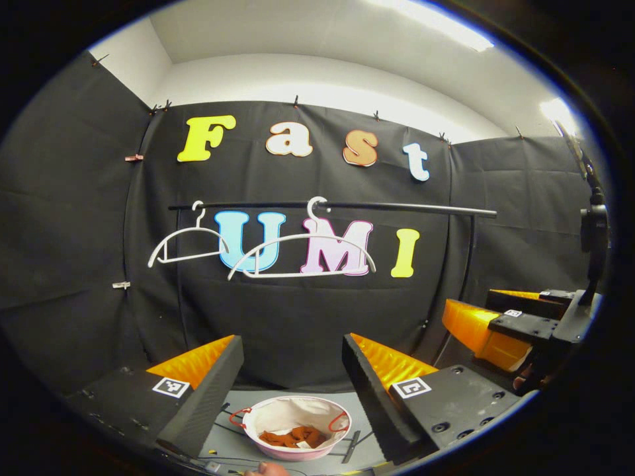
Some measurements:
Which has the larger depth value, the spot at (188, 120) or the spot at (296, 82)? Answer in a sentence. Of the two, the spot at (188, 120) and the spot at (296, 82), the farther is the spot at (296, 82).
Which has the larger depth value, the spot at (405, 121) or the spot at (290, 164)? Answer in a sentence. Of the two, the spot at (405, 121) and the spot at (290, 164), the farther is the spot at (405, 121).
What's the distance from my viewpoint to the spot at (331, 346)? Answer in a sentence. The spot at (331, 346) is at a depth of 40.8 inches.
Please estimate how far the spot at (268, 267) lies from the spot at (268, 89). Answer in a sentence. Between the spot at (268, 267) and the spot at (268, 89), the distance is 51.1 inches.
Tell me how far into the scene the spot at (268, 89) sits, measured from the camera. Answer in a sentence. Seen from the camera, the spot at (268, 89) lies at a depth of 41.5 inches.
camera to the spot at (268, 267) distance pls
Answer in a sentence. The camera is separated from the spot at (268, 267) by 39.1 inches.
